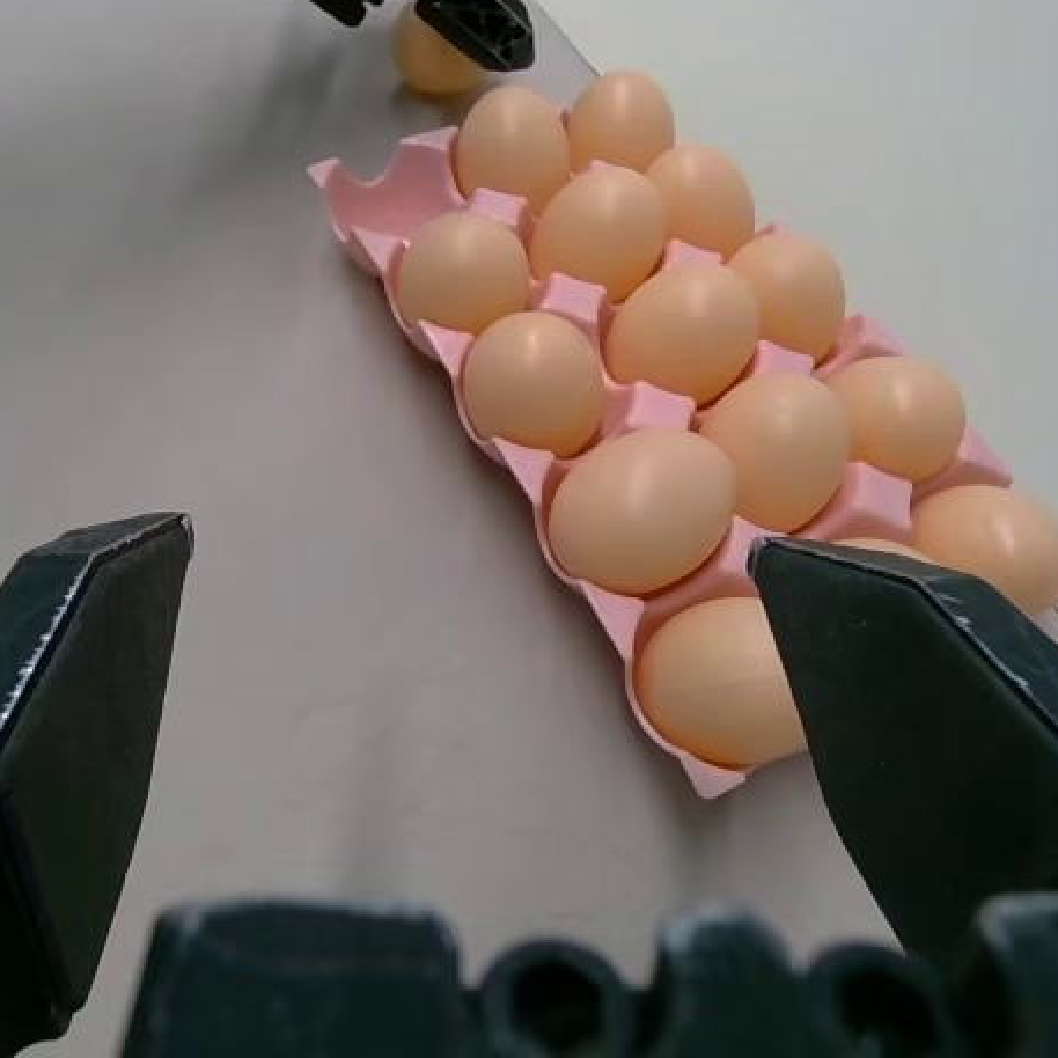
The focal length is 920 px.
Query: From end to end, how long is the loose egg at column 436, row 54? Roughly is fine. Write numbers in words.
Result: Four centimetres.
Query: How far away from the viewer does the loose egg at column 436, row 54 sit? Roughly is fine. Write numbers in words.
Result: Thirty-seven centimetres.
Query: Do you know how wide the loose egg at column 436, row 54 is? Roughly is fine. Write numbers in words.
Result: Two centimetres.
